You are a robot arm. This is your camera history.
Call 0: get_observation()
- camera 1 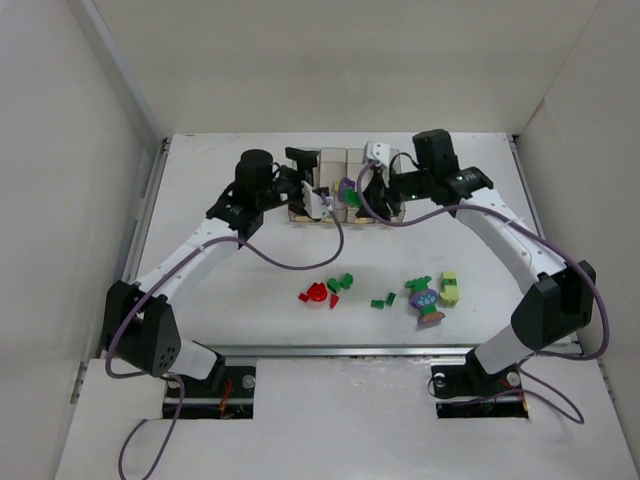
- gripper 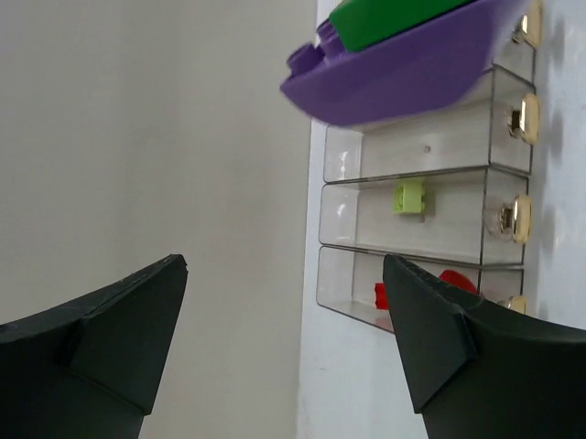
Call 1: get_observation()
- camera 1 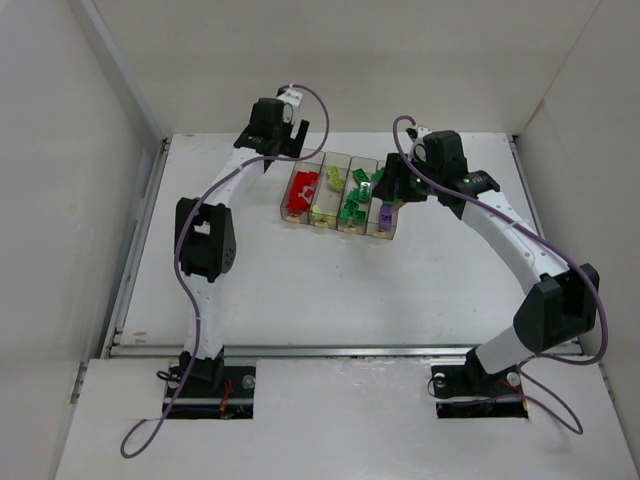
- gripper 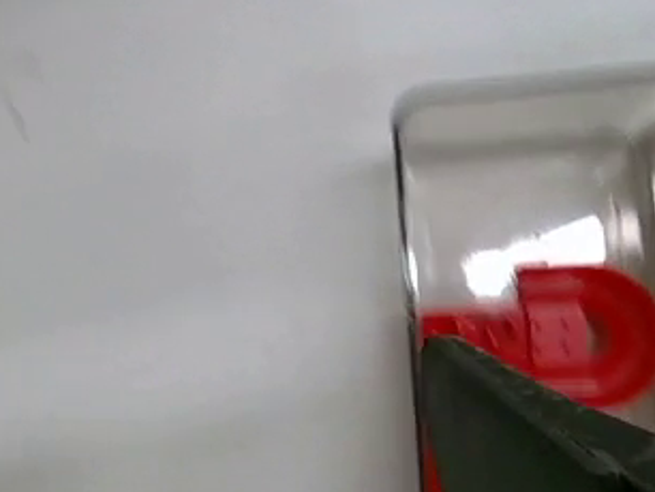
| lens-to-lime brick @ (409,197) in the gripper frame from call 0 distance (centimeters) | 38 |
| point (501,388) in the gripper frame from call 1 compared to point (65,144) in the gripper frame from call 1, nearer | point (501,388) in the gripper frame from call 1 |
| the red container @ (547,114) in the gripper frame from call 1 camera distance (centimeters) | 29 |
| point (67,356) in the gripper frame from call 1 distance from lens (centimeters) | 30 |
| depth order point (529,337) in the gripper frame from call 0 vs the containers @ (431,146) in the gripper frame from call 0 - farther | containers @ (431,146) in the gripper frame from call 0 |
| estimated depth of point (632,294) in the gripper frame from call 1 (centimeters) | 28 |
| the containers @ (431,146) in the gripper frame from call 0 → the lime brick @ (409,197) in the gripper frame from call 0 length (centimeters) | 7 |
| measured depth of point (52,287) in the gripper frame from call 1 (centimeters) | 30 |
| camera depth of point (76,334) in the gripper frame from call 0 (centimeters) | 8 |
